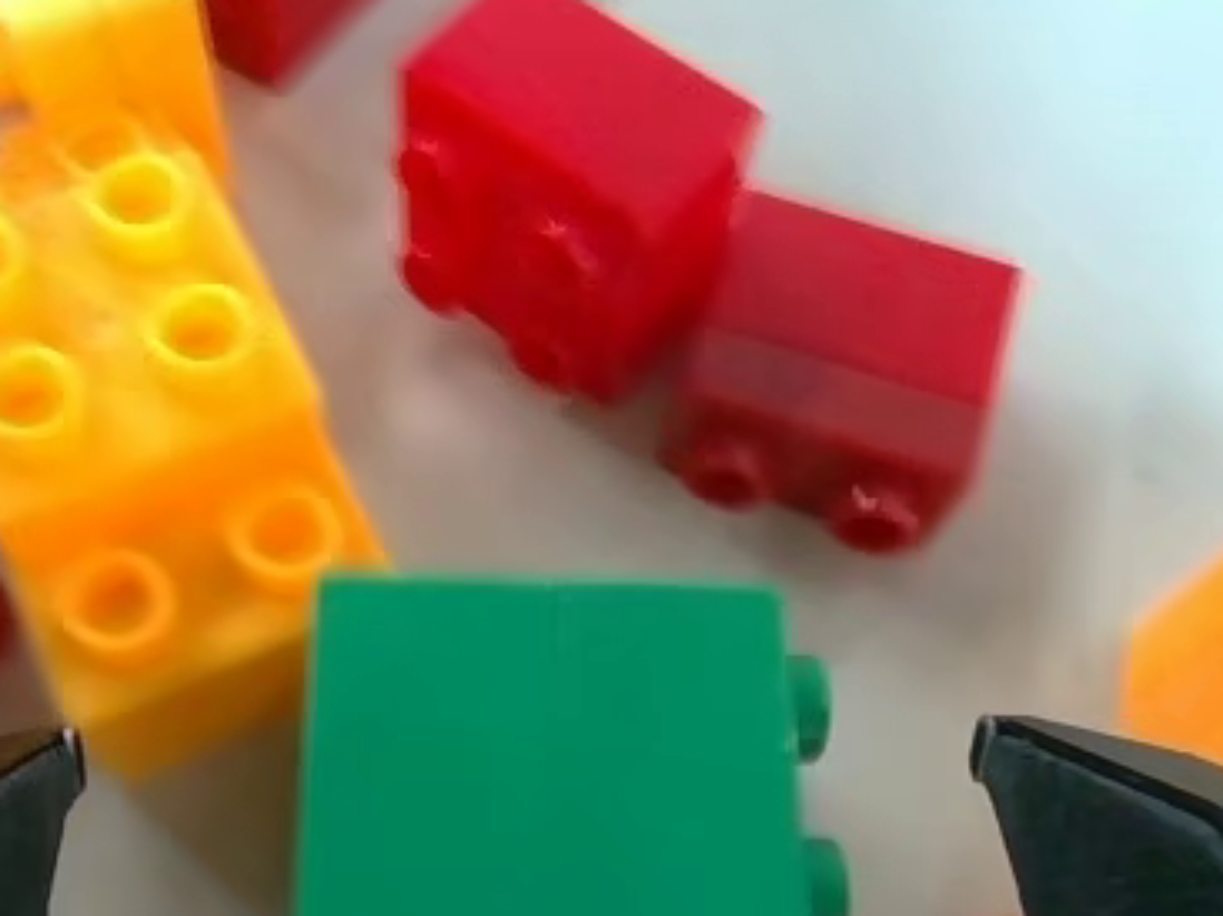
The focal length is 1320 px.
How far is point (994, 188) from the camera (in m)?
0.16
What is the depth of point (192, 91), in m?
0.13
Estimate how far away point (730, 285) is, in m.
0.14
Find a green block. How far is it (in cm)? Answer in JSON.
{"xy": [546, 793], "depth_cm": 10.1}
